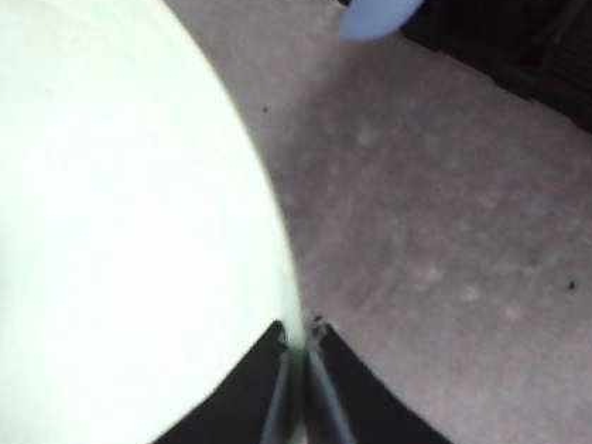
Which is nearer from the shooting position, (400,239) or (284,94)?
(400,239)

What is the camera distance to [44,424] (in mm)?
191

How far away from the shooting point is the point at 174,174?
165mm

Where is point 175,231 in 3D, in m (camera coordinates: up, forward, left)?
(-0.002, 0.169, 0.032)

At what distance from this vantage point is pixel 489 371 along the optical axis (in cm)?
36.6

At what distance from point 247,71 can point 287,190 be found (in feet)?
0.286

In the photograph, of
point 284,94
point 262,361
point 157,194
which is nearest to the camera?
point 262,361

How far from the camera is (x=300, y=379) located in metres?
0.118

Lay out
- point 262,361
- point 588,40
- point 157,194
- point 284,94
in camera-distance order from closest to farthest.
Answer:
point 262,361, point 157,194, point 588,40, point 284,94

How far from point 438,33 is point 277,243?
282 millimetres

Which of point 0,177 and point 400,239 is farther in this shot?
point 400,239

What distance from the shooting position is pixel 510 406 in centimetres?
36.1

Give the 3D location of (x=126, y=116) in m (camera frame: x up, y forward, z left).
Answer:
(0.028, 0.168, 0.044)

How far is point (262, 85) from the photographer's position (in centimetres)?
42.5

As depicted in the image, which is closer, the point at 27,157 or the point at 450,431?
the point at 27,157

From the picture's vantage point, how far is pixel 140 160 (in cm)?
16.9

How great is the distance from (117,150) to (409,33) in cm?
26.8

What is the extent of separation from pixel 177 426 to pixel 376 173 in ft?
1.053

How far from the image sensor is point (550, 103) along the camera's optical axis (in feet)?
1.197

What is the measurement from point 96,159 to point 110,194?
1.0 centimetres

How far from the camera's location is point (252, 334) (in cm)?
15.9

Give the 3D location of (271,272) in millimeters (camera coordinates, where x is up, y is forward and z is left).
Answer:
(-12, 155, 6)

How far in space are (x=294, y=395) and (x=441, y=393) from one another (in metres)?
0.277
